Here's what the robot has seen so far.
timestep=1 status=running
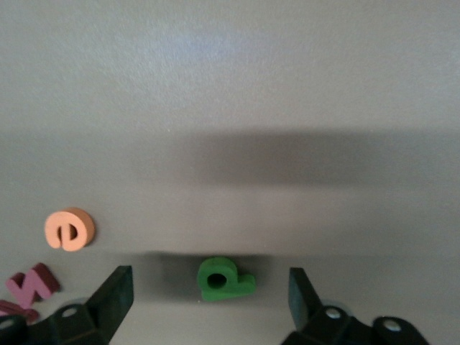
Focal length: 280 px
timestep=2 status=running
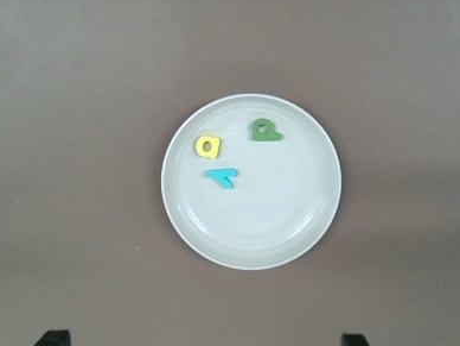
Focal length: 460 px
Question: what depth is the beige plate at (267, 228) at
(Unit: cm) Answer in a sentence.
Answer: It's roughly 53.5 centimetres from the lens.

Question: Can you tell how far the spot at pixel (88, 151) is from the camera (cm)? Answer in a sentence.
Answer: It's 53.2 centimetres away.

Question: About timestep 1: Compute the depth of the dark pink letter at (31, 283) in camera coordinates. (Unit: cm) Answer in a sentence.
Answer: It's 16.6 centimetres away.

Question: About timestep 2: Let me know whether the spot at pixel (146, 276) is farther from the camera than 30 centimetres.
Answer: yes

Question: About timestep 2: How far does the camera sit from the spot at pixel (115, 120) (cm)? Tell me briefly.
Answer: 52.4 centimetres or so.

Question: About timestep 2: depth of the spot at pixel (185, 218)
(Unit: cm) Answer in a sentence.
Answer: It's roughly 52.8 centimetres from the lens.

